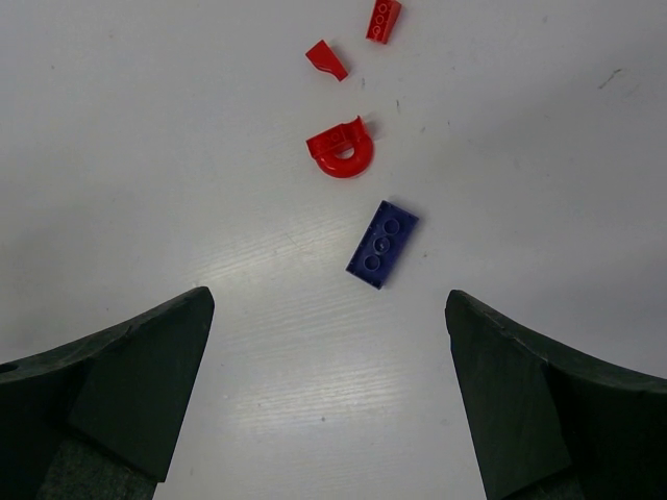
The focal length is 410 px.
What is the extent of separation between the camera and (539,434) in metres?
0.077

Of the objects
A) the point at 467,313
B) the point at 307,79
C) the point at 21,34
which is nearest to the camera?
the point at 467,313

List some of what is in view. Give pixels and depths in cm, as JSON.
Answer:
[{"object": "purple studded plate", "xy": [383, 242], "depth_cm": 32.6}]

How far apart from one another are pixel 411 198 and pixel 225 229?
0.557ft

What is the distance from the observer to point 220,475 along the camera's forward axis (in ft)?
1.228

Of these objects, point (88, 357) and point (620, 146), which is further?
point (620, 146)

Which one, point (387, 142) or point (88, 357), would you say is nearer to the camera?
point (88, 357)

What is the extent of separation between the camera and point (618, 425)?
5.5 cm

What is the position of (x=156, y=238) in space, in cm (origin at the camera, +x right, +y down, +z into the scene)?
(-18.0, -1.0, 39.6)

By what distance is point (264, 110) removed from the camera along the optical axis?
36.5cm

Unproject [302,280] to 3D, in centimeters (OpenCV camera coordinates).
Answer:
(-3.4, 2.8, 35.3)

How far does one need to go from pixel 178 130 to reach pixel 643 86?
38.2 centimetres

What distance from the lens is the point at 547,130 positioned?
0.985 feet

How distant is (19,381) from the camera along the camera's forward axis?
0.066m

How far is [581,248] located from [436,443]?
0.184 meters

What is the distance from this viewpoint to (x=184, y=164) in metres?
0.388

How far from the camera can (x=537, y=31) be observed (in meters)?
0.303

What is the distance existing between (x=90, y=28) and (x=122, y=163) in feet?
0.491
